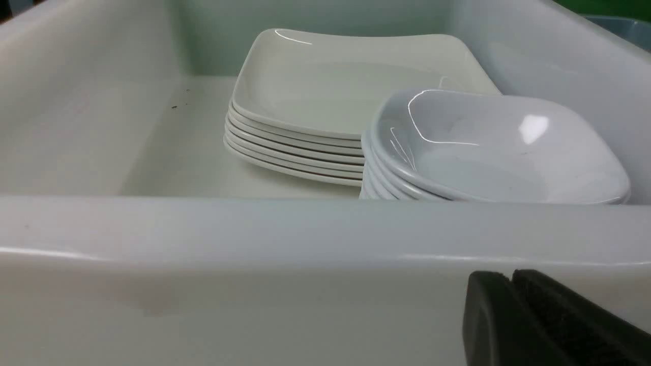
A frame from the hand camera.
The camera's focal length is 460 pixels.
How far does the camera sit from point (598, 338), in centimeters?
approx. 8.0 centimeters

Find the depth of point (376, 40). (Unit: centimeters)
approx. 50.5 centimeters

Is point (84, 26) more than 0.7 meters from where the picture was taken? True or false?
false

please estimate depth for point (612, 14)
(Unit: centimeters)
approx. 58.3 centimeters

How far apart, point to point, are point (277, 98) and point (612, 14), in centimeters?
approx. 45.6 centimeters

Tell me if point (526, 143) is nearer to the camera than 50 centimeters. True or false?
true

